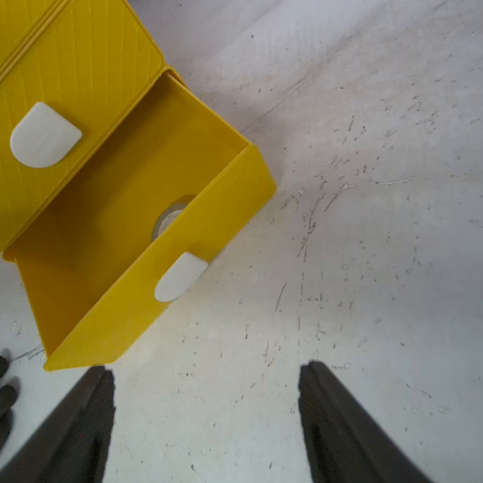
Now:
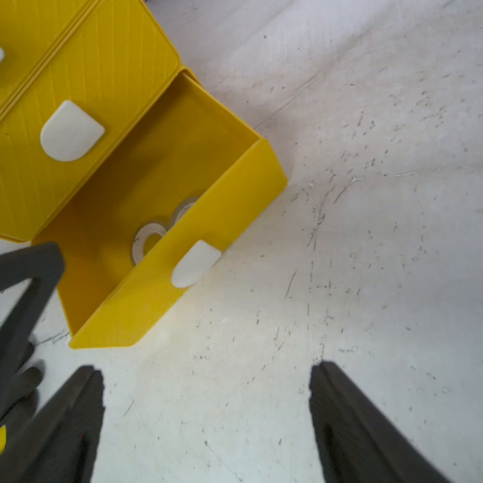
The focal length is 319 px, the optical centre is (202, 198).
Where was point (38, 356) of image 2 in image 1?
[13, 373]
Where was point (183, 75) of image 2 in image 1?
[167, 75]
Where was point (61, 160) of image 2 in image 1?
[34, 167]
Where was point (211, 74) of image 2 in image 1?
[196, 74]
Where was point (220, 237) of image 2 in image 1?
[207, 247]
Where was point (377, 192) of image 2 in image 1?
[369, 201]
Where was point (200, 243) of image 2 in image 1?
[186, 254]
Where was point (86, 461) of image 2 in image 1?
on the gripper
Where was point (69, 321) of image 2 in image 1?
[43, 340]
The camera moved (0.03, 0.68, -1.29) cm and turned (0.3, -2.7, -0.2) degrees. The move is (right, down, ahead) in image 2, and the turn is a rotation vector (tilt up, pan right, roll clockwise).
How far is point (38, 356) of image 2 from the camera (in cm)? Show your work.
Same point in image 1: (13, 373)
Lens distortion: small, but non-square pixels can throw off triangulation
Estimated depth ≈ 31.6 cm
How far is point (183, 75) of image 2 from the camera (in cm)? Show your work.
Same point in image 1: (167, 75)
Lens distortion: small, but non-square pixels can throw off triangulation
Estimated depth ≈ 26.1 cm
